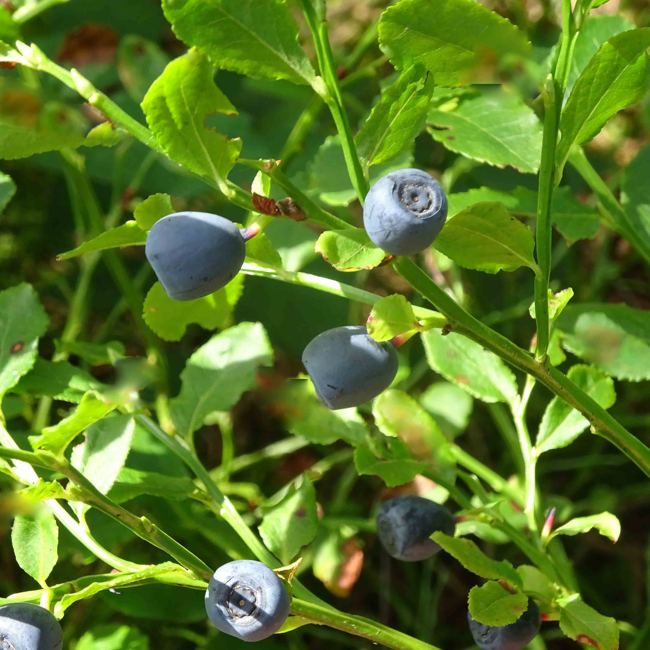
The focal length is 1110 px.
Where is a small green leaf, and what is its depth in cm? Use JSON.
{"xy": [189, 115], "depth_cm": 9.7}
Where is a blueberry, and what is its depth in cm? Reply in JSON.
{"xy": [194, 253], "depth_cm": 9.7}
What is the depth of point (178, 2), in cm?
9.6
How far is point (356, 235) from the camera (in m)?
0.098
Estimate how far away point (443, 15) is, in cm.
10.0
